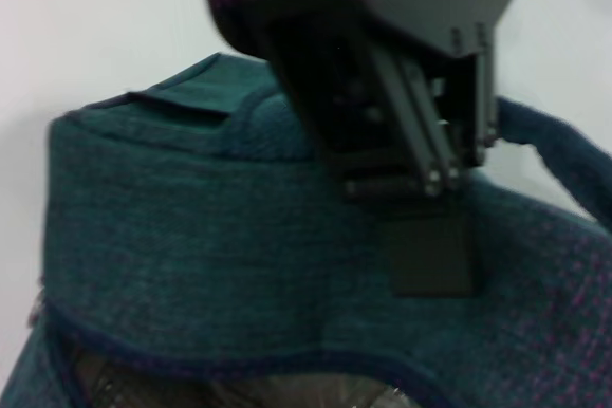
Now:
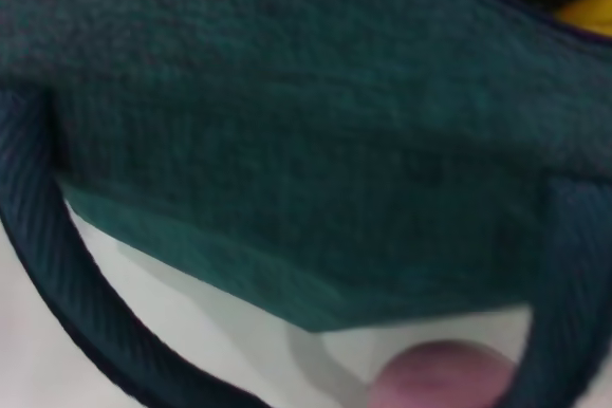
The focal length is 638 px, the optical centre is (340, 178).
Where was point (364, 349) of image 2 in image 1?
out of view
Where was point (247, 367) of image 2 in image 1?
out of view
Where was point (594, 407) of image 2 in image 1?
out of view
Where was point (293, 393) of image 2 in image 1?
out of view
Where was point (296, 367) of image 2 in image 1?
out of view
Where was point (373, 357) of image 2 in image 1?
out of view
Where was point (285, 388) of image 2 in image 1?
out of view
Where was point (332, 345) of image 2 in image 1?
out of view
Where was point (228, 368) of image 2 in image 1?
out of view
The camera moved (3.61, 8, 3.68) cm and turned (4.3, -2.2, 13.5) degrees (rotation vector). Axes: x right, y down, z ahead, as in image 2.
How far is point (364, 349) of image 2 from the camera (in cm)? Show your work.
Match in image 1: out of view, so can't triangulate
Depth ~ 26.5 cm
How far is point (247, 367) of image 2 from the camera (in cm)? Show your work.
Match in image 1: out of view, so can't triangulate
Depth ~ 26.7 cm
